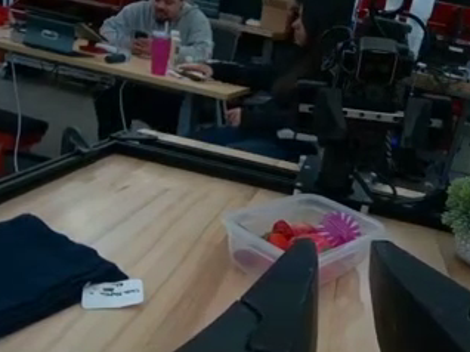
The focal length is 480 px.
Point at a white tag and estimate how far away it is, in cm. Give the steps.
Pixel: (117, 295)
Endpoints: (82, 298), (142, 291)
Apparent size = sqrt((142 - 82)**2 + (298 - 291)**2) = 60 px
True size ~ 5.0 cm
Depth = focal length * true size / apparent size = 480 * 5.0 / 60 = 40.0 cm
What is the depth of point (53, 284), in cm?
40.3
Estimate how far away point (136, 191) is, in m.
0.66
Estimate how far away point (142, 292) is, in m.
0.43
